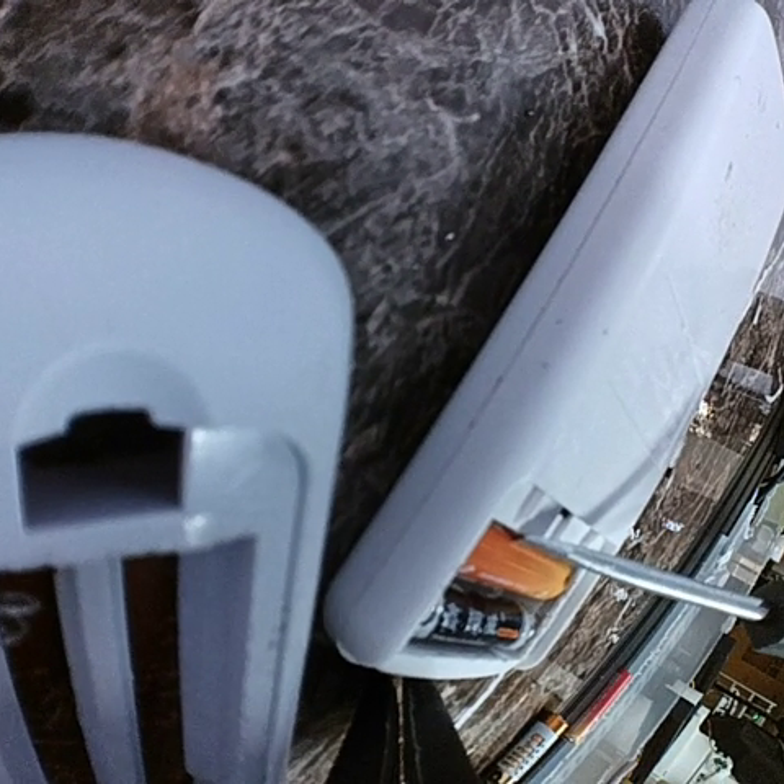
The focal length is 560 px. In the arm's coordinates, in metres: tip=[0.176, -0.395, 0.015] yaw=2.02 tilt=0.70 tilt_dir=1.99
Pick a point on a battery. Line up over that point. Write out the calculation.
Battery: at (469, 619)
Spot straight below the gripper: (393, 684)
Offset right in the image ≈ 0.006 m
Offset up in the image ≈ 0.022 m
Image right, in the arm's axes = (cos(yaw), sin(yaw)) = (cos(2.02), sin(2.02)) = (-0.434, 0.901)
Image up, in the arm's axes = (-sin(yaw), cos(yaw)) = (-0.901, -0.434)
Move = offset right · image right + offset up · image up = 0.006 · (-0.434, 0.901) + 0.022 · (-0.901, -0.434) = (-0.022, -0.004) m
Goal = tip + move = (0.176, -0.395) + (-0.022, -0.004) = (0.154, -0.399) m
Length of the move = √((-0.022)² + (-0.004)²) = 0.022 m
Lined up before moving (within 0.02 m)? 0.022 ≥ 0.02, so no
